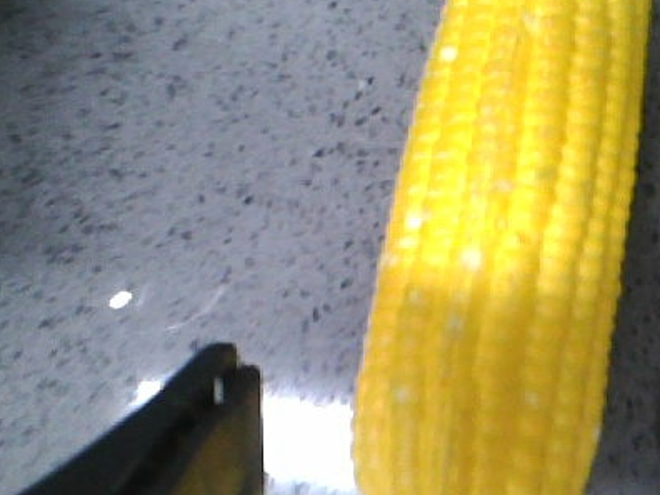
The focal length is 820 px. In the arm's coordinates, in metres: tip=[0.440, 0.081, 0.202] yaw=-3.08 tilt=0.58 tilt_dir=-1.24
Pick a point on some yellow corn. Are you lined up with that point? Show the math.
Yellow corn: pixel (480, 387)
Going straight down, the gripper lands at: (499, 381)
Error right in the image: about -0.003 m
Error up in the image: about -0.001 m
Image right, in the arm's axes = (cos(yaw), sin(yaw)) = (cos(-3.08), sin(-3.08)) = (-0.998, -0.062)
Image up, in the arm's axes = (-sin(yaw), cos(yaw)) = (0.062, -0.998)
Move = error right * image right + error up * image up = -0.003 * (-0.998, -0.062) + (-0.001) * (0.062, -0.998) = (0.003, 0.001) m
Target = tip + move = (0.440, 0.081) + (0.003, 0.001) = (0.443, 0.082) m
Length of the move = sqrt(0.003^2 + 0.001^2) = 0.003 m
Lined up (within 0.02 m)? 0.003 < 0.02, so yes
